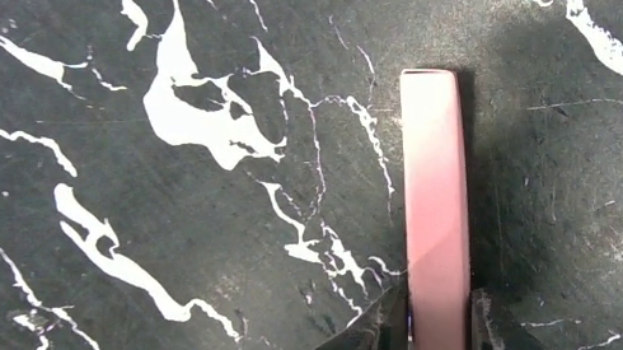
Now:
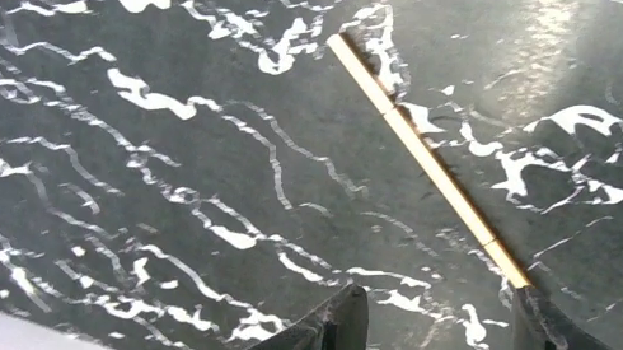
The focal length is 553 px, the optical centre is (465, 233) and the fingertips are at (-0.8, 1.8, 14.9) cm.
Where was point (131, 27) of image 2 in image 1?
[140, 153]
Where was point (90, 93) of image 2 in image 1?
[0, 193]
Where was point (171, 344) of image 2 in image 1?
out of view
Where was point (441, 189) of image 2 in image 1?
out of view
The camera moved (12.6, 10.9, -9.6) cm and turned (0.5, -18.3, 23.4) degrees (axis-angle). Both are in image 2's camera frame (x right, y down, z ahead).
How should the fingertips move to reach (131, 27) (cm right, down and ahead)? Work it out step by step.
In image 1: (140, 153)
Lens distortion: small
With the camera's turn undone = (140, 153) rotated by (-0.5, 18.3, -23.4) degrees = (339, 253)
Shift in y = 253 - 27 = 226 px
Pixels from centre = 253 - 233 = 20 px
Depth = (focal length · move down - pixels from centre · move ahead) / shift = (553 · 10.9 - 20 · (-9.6)) / 226 = (6027.7 - (-192)) / 226 = 6219.7 / 226 = 27.5 cm
Right of the camera ≈ -16.8 cm
Down from the camera ≈ -10.4 cm
From the fingertips = (right, down, depth) - fingertips = (-16.8, -10.4, 27.5) - (-0.8, 1.8, 14.9) = (-16.0, -12.2, 12.6) cm
Between the fingers? no
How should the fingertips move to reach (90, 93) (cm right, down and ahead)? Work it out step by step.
In image 1: (0, 193)
Lens distortion: small
With the camera's turn undone = (0, 193) rotated by (-0.5, 18.3, -23.4) degrees = (259, 328)
Shift in y = 328 - 93 = 235 px
Pixels from centre = 328 - 233 = 95 px
Depth = (focal length · move down - pixels from centre · move ahead) / shift = (553 · 10.9 - 95 · (-9.6)) / 235 = (6027.7 - (-912)) / 235 = 6939.7 / 235 = 29.5 cm
Right of the camera ≈ -20.2 cm
Down from the camera ≈ -7.6 cm
From the fingertips = (right, down, depth) - fingertips = (-20.2, -7.6, 29.5) - (-0.8, 1.8, 14.9) = (-19.4, -9.4, 14.6) cm
Between the fingers? no
